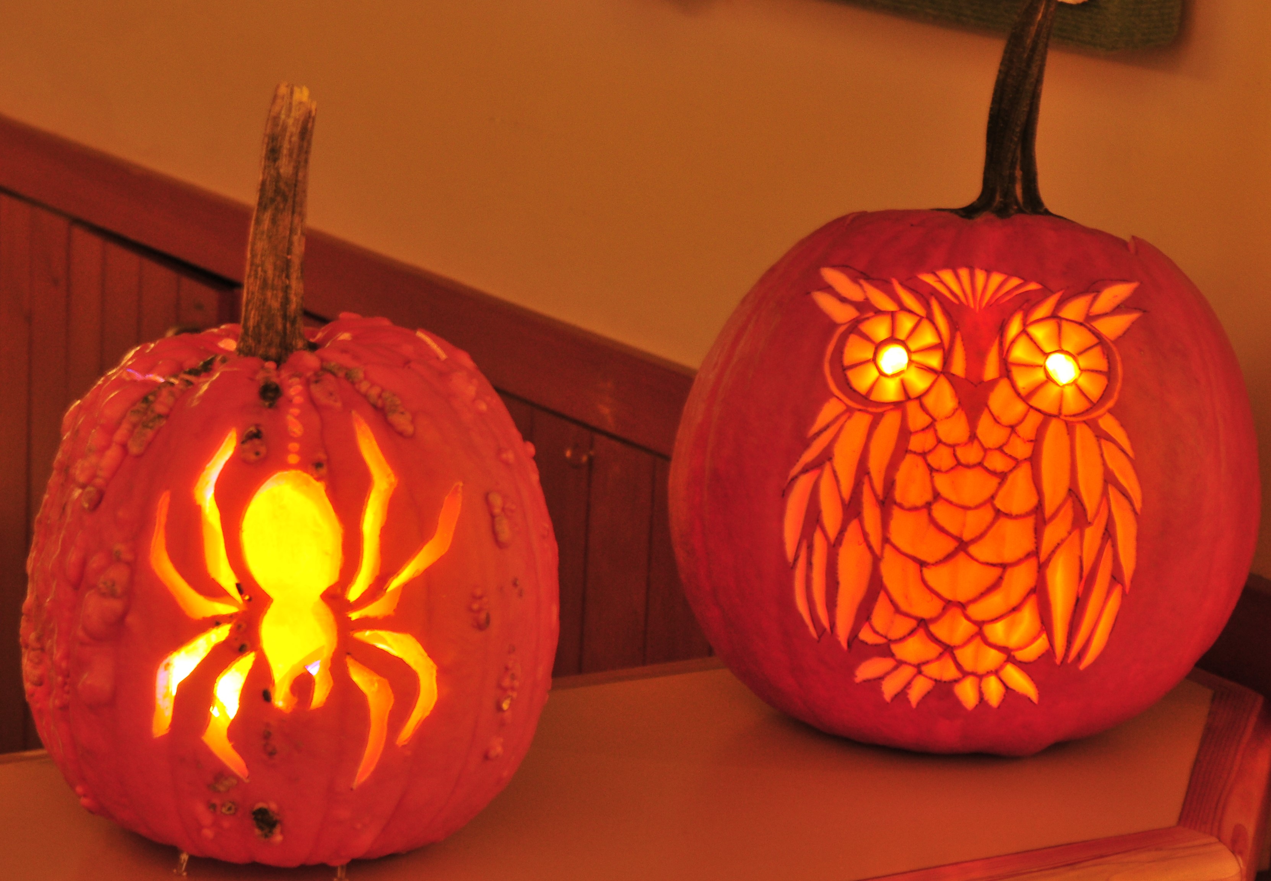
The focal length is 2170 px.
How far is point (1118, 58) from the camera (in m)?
1.352
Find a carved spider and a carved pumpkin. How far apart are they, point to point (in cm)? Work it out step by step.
Carved spider: at (295, 598), depth ≈ 100.9 cm
Carved pumpkin: at (291, 593), depth ≈ 100.9 cm
Difference across the image ≈ 0.3 cm
Depth difference = 100.9 - 100.9 = 0.0 cm
Distance = √(difference across the image² + depth difference²) = √(0.3² + 0.0²) = 0.3 cm
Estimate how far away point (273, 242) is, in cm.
105.4
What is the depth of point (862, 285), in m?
1.174
